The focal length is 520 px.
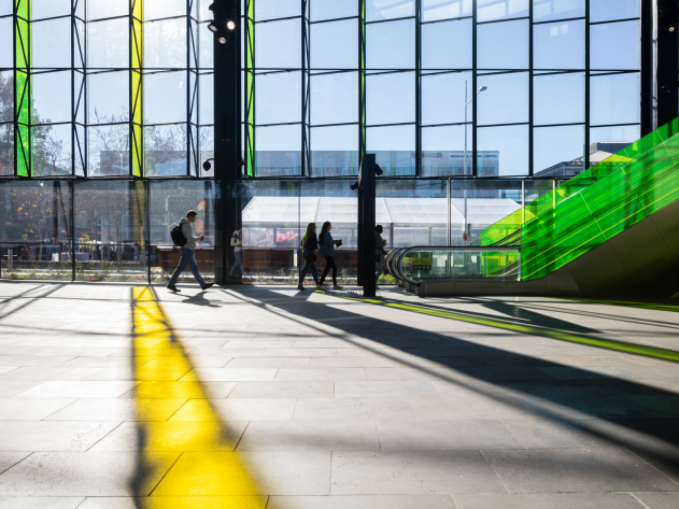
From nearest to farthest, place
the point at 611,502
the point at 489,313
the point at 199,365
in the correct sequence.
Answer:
the point at 611,502, the point at 199,365, the point at 489,313

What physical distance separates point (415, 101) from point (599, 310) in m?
8.45

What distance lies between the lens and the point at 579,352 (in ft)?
17.1

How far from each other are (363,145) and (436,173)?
225cm

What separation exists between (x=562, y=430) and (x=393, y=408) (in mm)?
1037

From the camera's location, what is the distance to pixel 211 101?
15.3m

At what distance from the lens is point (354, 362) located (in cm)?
486

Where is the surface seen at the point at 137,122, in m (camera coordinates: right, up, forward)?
(-6.04, 3.95, 15.62)

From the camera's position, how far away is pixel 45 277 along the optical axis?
1619 cm

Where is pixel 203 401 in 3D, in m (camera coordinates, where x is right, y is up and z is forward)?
(-0.95, -1.03, 3.64)

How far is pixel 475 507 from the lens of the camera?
2.11 m

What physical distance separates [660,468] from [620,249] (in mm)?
8605

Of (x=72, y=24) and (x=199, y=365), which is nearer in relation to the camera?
(x=199, y=365)

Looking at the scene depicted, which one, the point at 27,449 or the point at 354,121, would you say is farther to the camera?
the point at 354,121

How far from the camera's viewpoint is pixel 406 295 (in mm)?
11556

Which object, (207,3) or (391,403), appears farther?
(207,3)

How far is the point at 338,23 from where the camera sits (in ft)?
49.7

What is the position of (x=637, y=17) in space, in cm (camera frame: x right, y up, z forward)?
(830, 659, 1427)

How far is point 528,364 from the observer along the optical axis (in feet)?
15.4

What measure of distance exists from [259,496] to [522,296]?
32.0ft

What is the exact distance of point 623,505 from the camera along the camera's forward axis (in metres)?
2.11

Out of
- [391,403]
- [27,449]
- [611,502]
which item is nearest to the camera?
[611,502]

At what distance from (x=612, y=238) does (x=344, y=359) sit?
7406 millimetres
